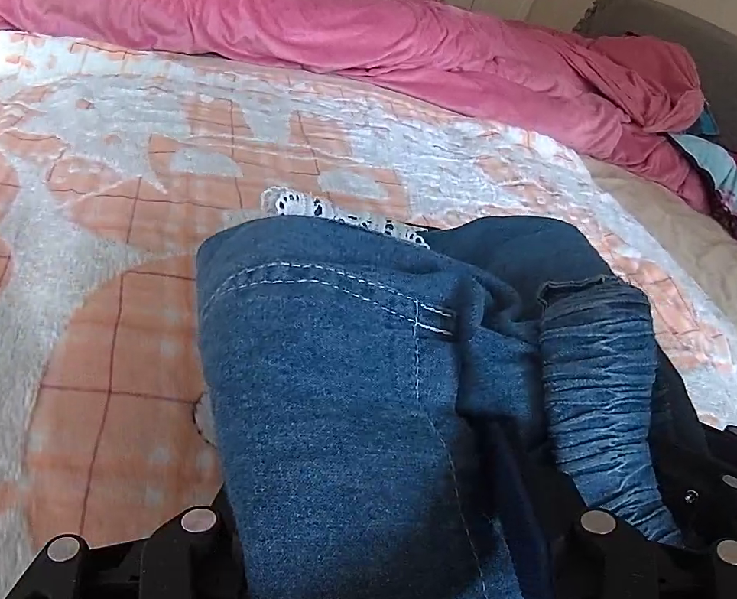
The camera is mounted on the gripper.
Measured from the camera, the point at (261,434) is 87 mm away.
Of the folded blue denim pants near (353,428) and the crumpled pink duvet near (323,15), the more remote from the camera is the crumpled pink duvet.
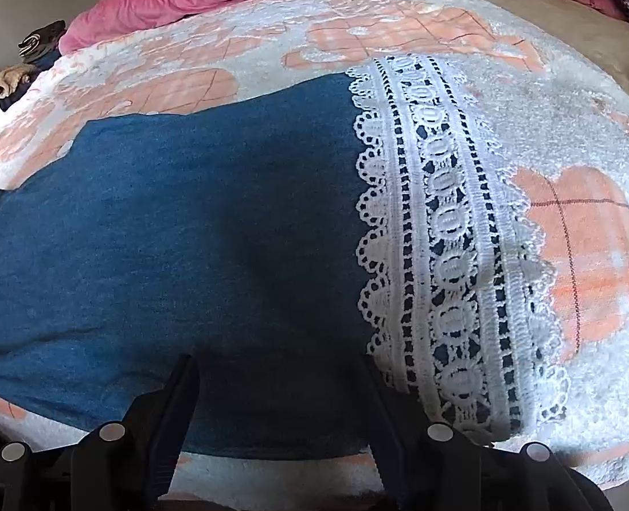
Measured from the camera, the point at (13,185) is 278 mm away.
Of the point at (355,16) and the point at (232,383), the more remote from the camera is the point at (355,16).
